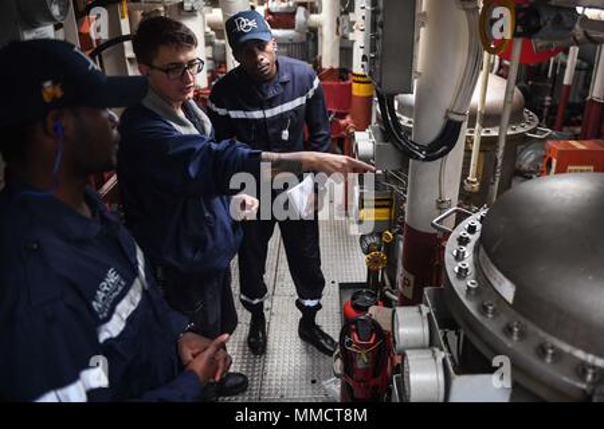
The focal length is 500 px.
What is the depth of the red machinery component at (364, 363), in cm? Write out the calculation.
Edge pixels: (364, 314), (364, 401)
Actual size: about 30.0 cm
Apparent size = 401 - 314 = 87 px
Distance = focal length * actual size / apparent size = 500 * 30.0 / 87 = 172.4 cm
